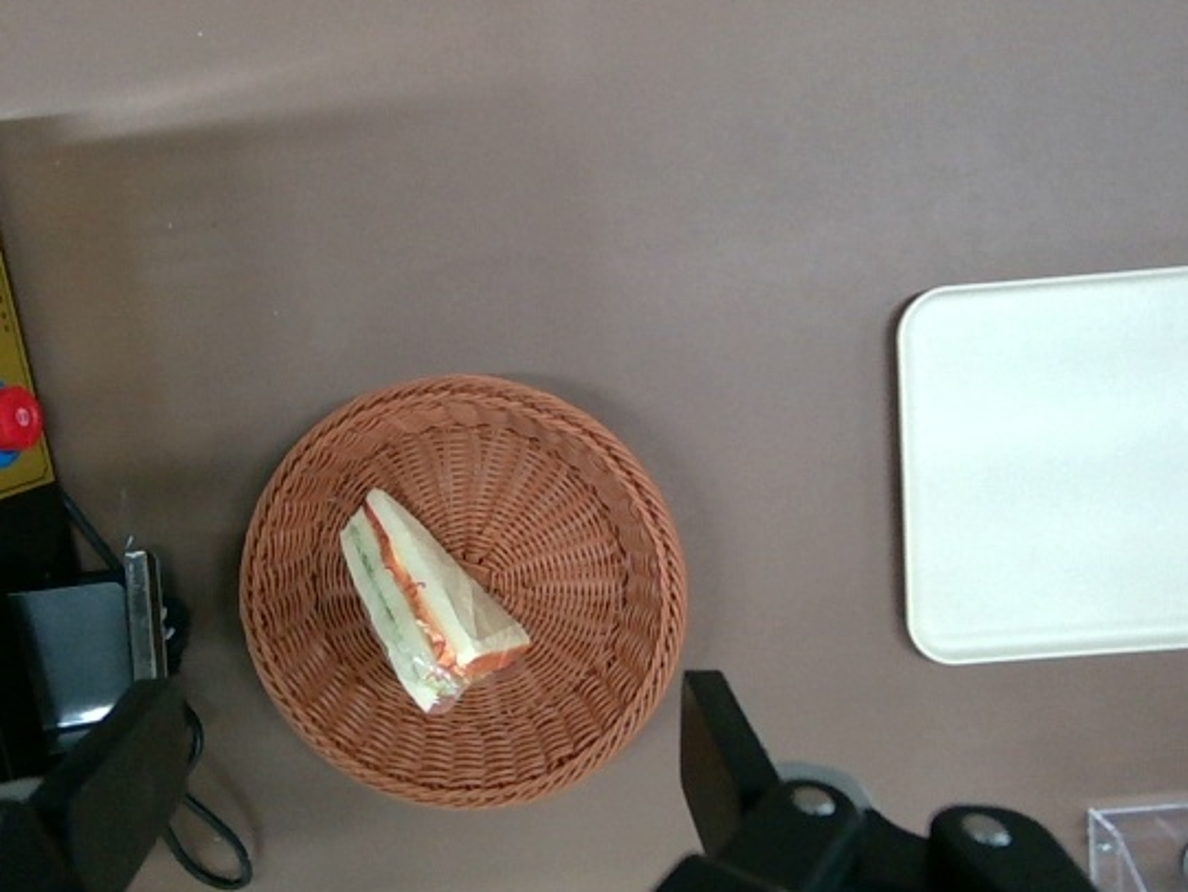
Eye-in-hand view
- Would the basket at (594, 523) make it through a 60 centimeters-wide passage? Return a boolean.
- True
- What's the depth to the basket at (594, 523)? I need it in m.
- I'd estimate 0.59 meters.
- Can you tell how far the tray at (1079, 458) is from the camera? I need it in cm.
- I'd estimate 58 centimeters.
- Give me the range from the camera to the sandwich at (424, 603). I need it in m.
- The depth is 0.51 meters.
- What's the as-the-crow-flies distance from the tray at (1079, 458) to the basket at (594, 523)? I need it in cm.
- Just about 34 centimeters.
